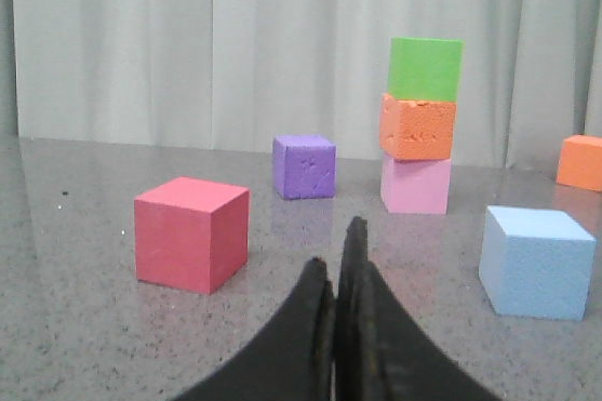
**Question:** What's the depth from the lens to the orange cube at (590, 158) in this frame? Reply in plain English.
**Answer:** Along the camera's viewing axis, the orange cube at (590, 158) is 68.9 centimeters out.

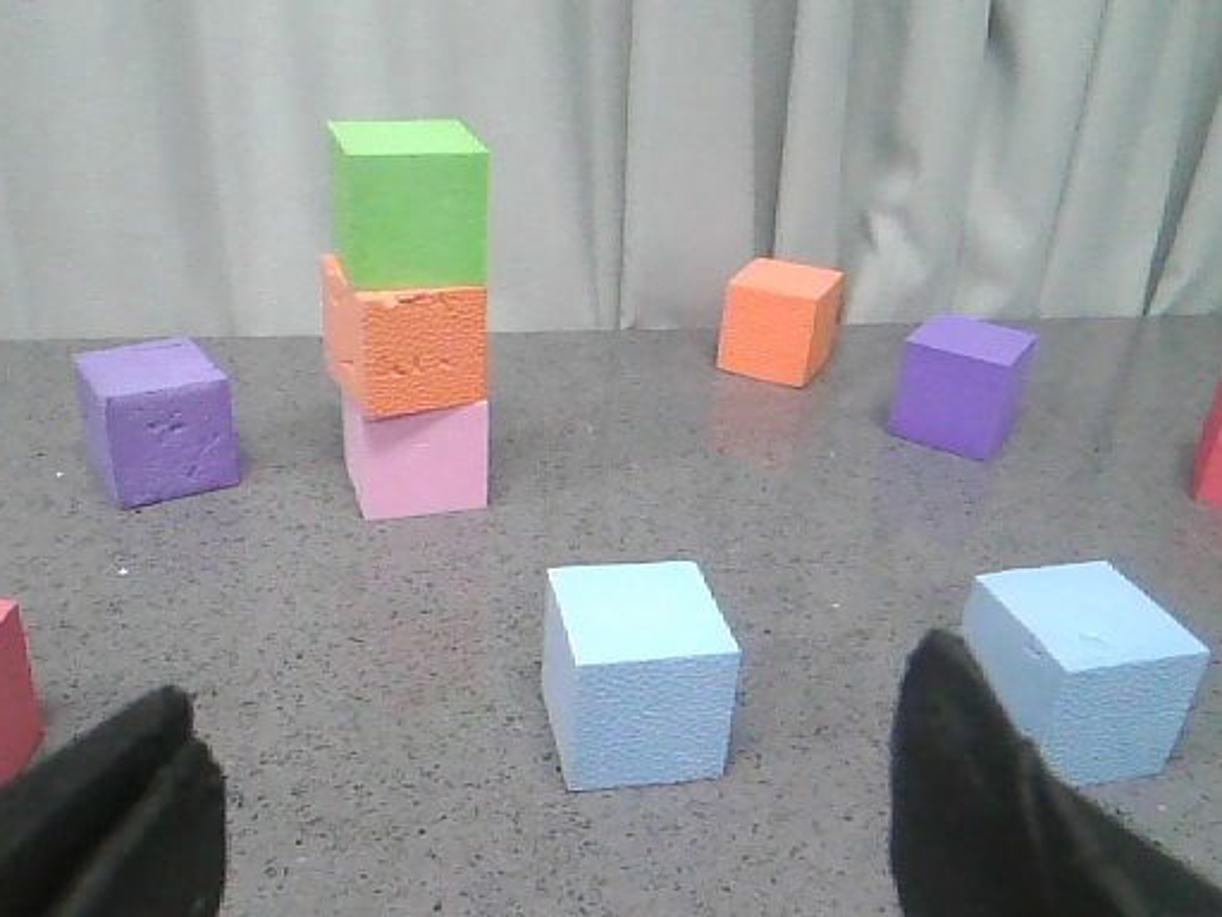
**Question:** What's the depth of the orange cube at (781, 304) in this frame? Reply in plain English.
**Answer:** Along the camera's viewing axis, the orange cube at (781, 304) is 72.7 centimeters out.

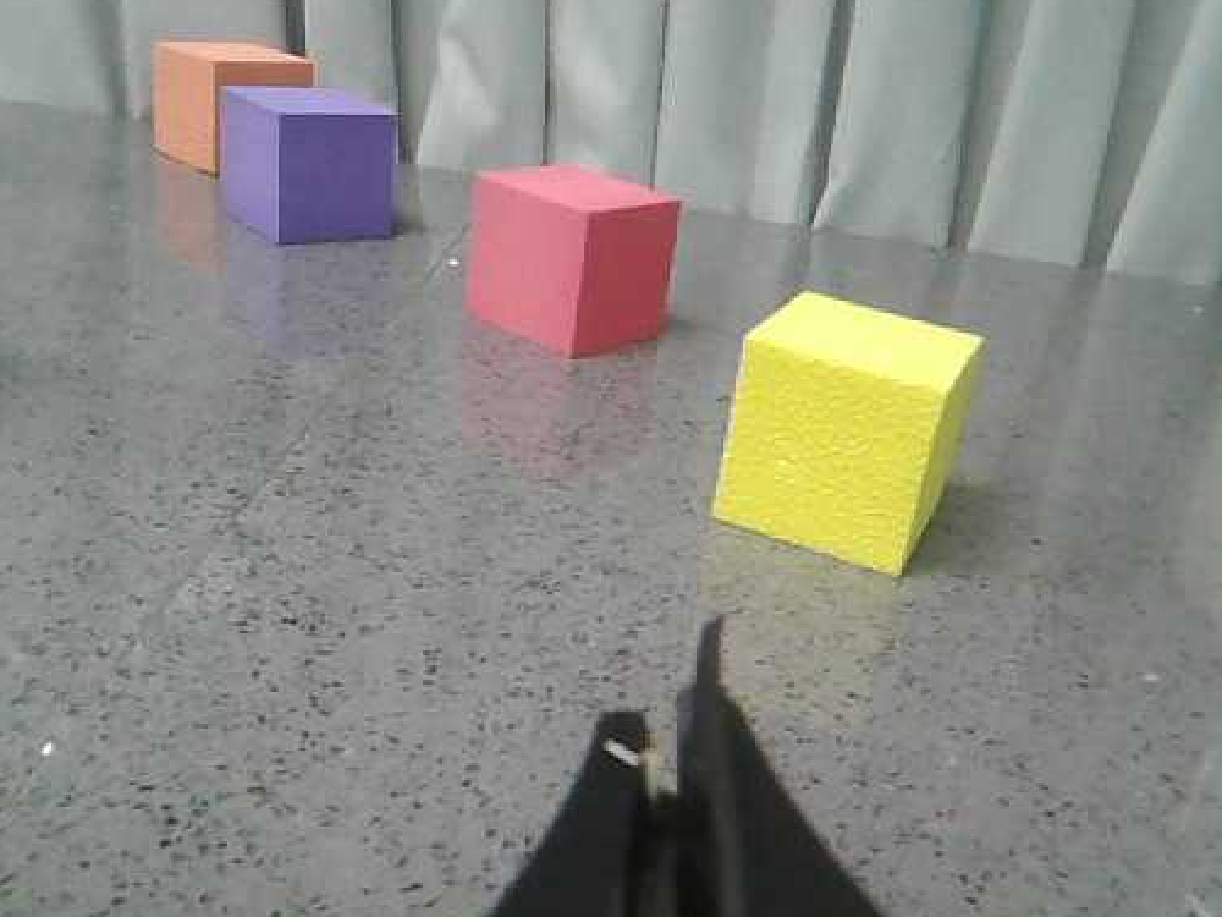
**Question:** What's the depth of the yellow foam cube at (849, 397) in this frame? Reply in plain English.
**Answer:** Along the camera's viewing axis, the yellow foam cube at (849, 397) is 34.0 centimeters out.

